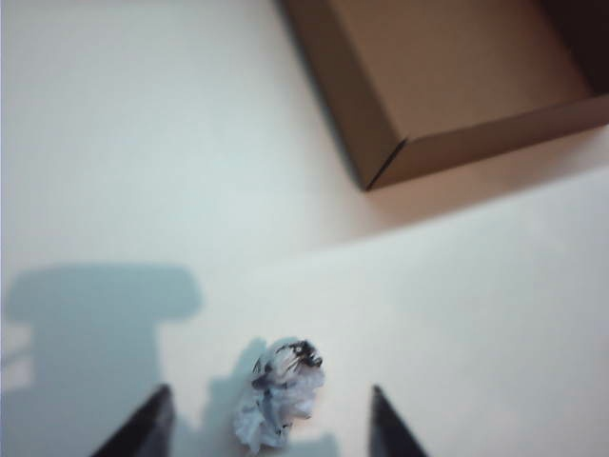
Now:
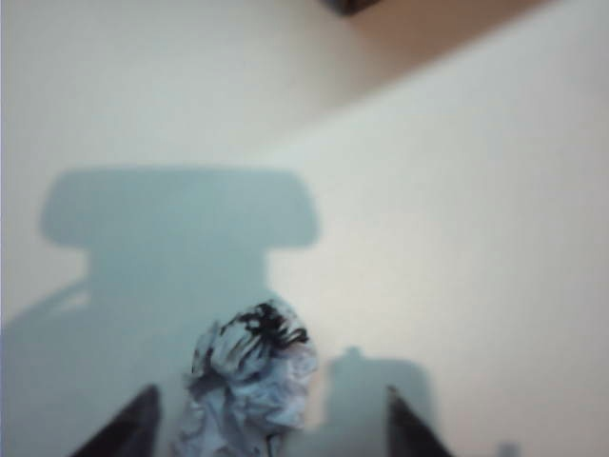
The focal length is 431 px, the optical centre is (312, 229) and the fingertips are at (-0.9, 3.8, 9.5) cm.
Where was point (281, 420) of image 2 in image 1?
[302, 408]
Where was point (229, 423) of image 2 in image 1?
[266, 410]
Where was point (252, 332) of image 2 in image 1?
[296, 354]
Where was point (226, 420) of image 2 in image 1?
[264, 408]
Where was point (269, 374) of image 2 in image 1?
[296, 383]
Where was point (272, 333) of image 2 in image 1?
[305, 358]
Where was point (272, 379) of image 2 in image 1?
[298, 386]
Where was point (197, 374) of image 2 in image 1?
[260, 373]
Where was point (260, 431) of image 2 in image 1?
[284, 418]
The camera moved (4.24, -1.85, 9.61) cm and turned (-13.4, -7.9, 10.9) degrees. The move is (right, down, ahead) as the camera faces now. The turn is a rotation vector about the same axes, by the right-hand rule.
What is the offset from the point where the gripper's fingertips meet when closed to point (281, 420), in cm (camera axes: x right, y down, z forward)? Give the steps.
Match in image 1: (302, 408)
Lens distortion: small
Without the rotation = (302, 408) rotated by (13.4, 7.9, -10.9) degrees = (383, 293)
Shift in y = 293 - 420 = -127 px
Pixels from centre = 293 - 229 = 64 px
Depth = (focal length * move down - pixels from centre * move ahead) / shift = (431 * (-1.85) - 64 * 9.61) / (-127) = (-797.35 - 615.04) / (-127) = -1412.39 / (-127) = 11.1 cm
Right of the camera = (x - centre x) * depth / focal length = (281 - 312) * 11.1 / 431 = -0.8 cm
Down from the camera = (y - centre y) * depth / focal length = (420 - 229) * 11.1 / 431 = 4.9 cm
From the fingertips = (right, down, depth) - fingertips = (-0.8, 4.9, 11.1) - (-0.9, 3.8, 9.5) = (0.1, 1.1, 1.6) cm
Would the fingertips close on that exact spot? maybe
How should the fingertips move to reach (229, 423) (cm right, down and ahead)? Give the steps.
Match in image 1: (266, 410)
Lens distortion: small
Without the rotation = (266, 410) rotated by (13.4, 7.9, -10.9) degrees = (350, 300)
Shift in y = 300 - 423 = -123 px
Pixels from centre = 300 - 229 = 71 px
Depth = (focal length * move down - pixels from centre * move ahead) / shift = (431 * (-1.85) - 71 * 9.61) / (-123) = (-797.35 - 682.31) / (-123) = -1479.66 / (-123) = 12.0 cm
Right of the camera = (x - centre x) * depth / focal length = (229 - 312) * 12.0 / 431 = -2.3 cm
Down from the camera = (y - centre y) * depth / focal length = (423 - 229) * 12.0 / 431 = 5.4 cm
From the fingertips = (right, down, depth) - fingertips = (-2.3, 5.4, 12.0) - (-0.9, 3.8, 9.5) = (-1.4, 1.6, 2.5) cm
Would the fingertips close on that exact spot? no
